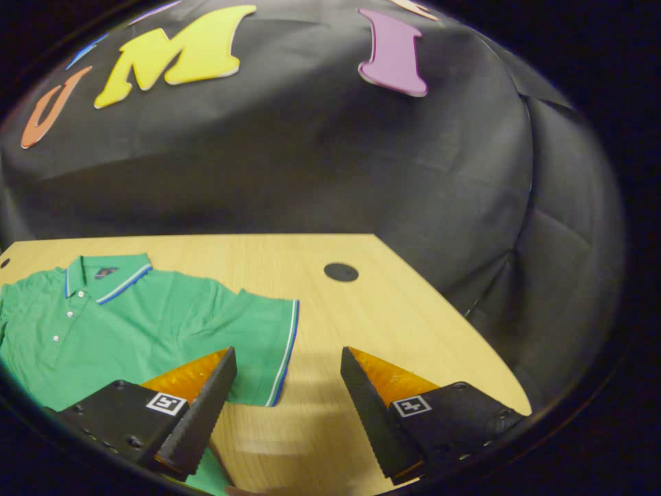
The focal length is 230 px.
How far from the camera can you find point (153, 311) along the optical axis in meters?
0.177

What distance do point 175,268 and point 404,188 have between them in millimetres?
444

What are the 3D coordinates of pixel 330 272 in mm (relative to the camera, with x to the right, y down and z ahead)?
(1, 42, 330)

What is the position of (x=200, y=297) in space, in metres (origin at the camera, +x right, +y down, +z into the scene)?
(-0.150, 0.067, 0.219)

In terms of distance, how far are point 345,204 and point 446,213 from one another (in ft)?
0.757

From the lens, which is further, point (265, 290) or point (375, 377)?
point (265, 290)

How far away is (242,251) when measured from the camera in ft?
1.126

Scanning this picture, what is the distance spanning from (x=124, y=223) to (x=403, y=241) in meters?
0.619

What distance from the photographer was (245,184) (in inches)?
13.98

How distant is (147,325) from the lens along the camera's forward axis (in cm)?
15.5

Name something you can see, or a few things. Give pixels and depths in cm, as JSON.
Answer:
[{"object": "shirt", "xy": [125, 323], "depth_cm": 14.3}, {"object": "table", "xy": [401, 309], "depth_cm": 27.6}]

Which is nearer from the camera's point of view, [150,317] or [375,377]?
[375,377]

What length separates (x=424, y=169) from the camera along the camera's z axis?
394 mm

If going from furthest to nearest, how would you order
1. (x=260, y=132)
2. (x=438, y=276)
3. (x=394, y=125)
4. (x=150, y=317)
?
(x=438, y=276)
(x=394, y=125)
(x=260, y=132)
(x=150, y=317)

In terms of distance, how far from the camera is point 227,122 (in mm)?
276

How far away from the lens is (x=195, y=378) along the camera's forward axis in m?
0.079

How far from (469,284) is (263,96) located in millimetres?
675

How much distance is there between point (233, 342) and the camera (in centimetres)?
17.9
